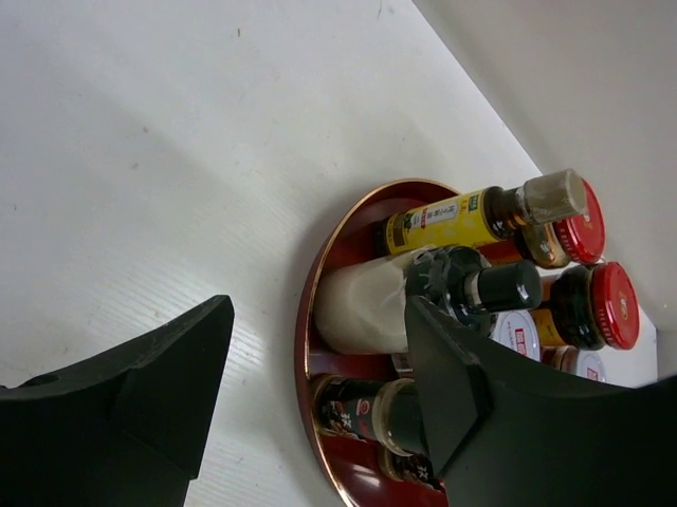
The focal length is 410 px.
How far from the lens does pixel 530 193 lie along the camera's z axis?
246 mm

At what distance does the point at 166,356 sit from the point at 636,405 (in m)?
0.085

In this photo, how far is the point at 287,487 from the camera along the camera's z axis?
10.27 inches

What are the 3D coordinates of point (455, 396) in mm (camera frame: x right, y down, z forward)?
(28, 30, 91)

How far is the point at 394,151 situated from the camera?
1.268 feet

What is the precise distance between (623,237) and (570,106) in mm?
276

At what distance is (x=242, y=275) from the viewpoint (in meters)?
0.268

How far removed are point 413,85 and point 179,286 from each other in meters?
0.322

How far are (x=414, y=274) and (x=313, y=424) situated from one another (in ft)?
0.372

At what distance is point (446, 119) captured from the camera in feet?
1.492

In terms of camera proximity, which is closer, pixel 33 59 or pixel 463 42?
pixel 33 59

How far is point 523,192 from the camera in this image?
0.251 meters

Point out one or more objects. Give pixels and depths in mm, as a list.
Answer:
- black-capped bottle (482, 288): 208 mm
- slim yellowish bottle (455, 217): 281 mm

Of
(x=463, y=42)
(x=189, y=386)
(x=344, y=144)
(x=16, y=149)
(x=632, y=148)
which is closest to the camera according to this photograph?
(x=189, y=386)

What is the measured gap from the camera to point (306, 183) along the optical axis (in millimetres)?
314

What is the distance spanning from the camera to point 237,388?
0.830 feet

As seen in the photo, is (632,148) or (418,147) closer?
(418,147)

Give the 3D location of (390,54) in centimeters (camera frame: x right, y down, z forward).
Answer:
(6.0, -20.6, 41.2)
